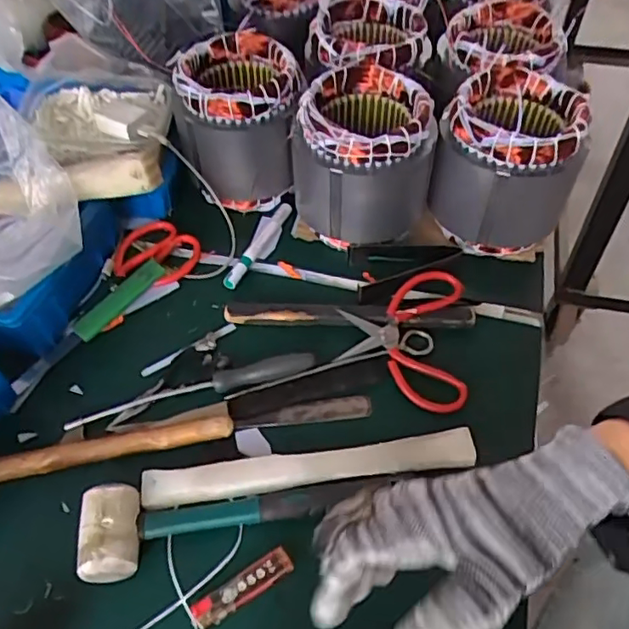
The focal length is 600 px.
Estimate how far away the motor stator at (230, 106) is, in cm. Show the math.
Opposite edges: (237, 31), (237, 204)
Physical size across the view ≈ 20.4 cm
Size in the image = 204 - 31 = 173 px
Depth = focal length * physical size / size in the image = 600 * 20.4 / 173 = 70.8 cm
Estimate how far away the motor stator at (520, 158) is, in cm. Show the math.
Opposite edges: (509, 62), (509, 251)
Physical size across the view ≈ 21.0 cm
Size in the image = 251 - 62 = 189 px
Depth = focal length * physical size / size in the image = 600 * 21.0 / 189 = 66.7 cm
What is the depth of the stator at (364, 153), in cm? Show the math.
Opposite edges: (364, 64), (364, 244)
Physical size across the view ≈ 20.2 cm
Size in the image = 244 - 64 = 180 px
Depth = focal length * physical size / size in the image = 600 * 20.2 / 180 = 67.3 cm
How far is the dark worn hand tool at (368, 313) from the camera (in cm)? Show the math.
Opposite edges: (223, 314), (475, 314)
Physical size across the view ≈ 27.0 cm
Size in the image = 475 - 223 = 252 px
Depth = focal length * physical size / size in the image = 600 * 27.0 / 252 = 64.3 cm
